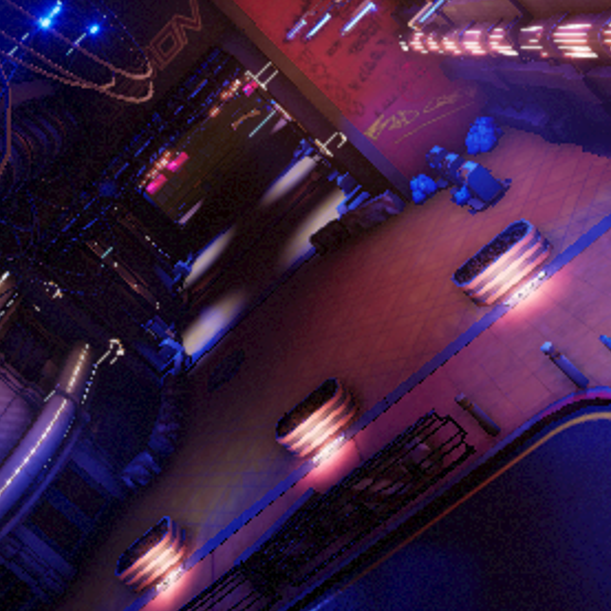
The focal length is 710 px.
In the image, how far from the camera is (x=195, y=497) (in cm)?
2246

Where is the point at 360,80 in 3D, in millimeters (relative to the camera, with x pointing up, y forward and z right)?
(8099, 25636, 1773)

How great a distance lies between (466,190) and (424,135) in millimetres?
3964

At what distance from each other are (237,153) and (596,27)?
61075 mm

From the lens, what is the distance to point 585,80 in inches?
652

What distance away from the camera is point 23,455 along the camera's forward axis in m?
23.0

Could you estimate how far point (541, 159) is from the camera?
22380mm

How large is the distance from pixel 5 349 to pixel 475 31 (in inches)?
783

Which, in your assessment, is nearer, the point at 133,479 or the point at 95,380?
the point at 133,479

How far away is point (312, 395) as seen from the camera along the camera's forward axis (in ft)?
65.7

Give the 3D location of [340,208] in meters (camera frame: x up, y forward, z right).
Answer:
(4.28, 31.28, 1.25)

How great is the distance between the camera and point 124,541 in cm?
2378

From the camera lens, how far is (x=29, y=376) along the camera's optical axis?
26.6 meters

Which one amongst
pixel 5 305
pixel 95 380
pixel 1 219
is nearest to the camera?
pixel 1 219

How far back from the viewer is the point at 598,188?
19.1m

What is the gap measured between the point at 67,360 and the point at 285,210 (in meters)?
16.2

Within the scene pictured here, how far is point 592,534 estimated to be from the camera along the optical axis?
12.6 m

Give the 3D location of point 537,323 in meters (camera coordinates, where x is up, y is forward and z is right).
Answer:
(-0.29, 16.98, 4.79)

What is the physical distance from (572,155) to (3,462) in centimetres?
1997

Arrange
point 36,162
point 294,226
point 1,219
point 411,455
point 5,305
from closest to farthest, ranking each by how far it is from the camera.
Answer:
point 411,455, point 1,219, point 36,162, point 5,305, point 294,226

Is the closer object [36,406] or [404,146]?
[36,406]

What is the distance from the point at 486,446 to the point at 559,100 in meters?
10.6

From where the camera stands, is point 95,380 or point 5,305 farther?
point 95,380
